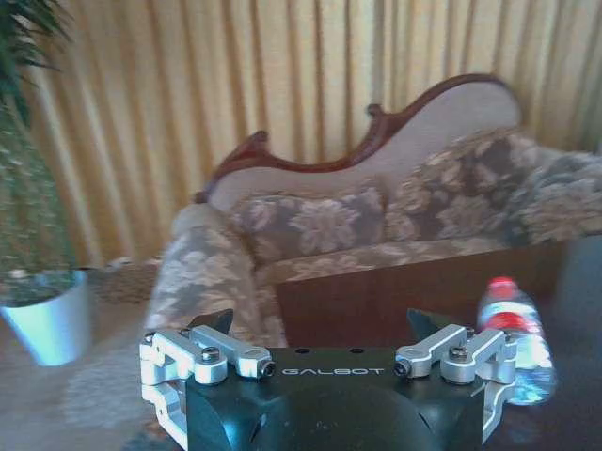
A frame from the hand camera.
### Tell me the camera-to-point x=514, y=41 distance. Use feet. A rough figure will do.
About 8 feet.

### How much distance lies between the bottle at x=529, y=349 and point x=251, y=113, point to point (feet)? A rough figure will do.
About 7 feet.

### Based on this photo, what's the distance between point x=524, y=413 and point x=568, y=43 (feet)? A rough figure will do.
About 10 feet.

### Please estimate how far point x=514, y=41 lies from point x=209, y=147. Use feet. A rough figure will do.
About 7 feet.

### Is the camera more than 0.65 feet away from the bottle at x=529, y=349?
Yes.

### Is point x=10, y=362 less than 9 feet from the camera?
Yes.

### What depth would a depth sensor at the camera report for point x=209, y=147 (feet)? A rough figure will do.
About 7 feet.

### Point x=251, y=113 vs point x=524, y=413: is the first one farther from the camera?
Yes.

